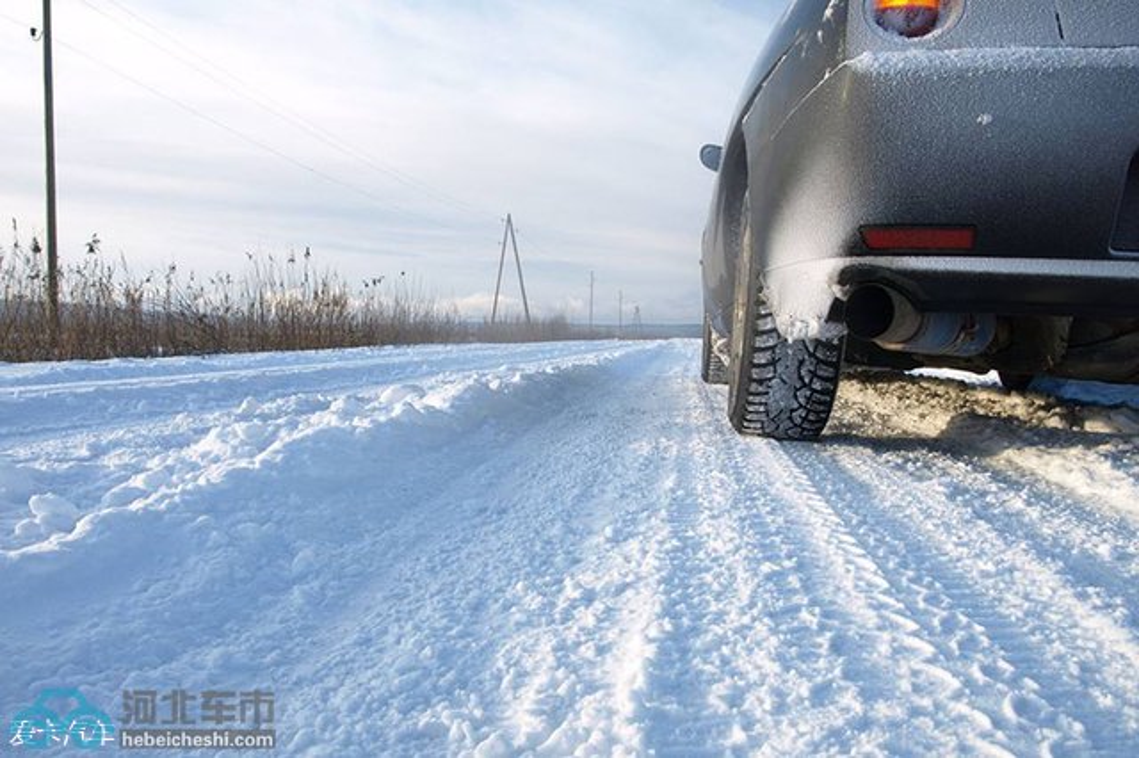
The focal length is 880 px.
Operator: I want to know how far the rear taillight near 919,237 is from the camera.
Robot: about 140 cm
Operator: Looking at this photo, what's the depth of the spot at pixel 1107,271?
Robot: about 133 cm
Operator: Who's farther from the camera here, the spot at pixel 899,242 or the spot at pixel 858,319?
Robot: the spot at pixel 858,319
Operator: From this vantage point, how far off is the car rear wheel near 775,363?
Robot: about 183 cm
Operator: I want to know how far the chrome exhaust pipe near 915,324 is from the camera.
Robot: about 168 cm
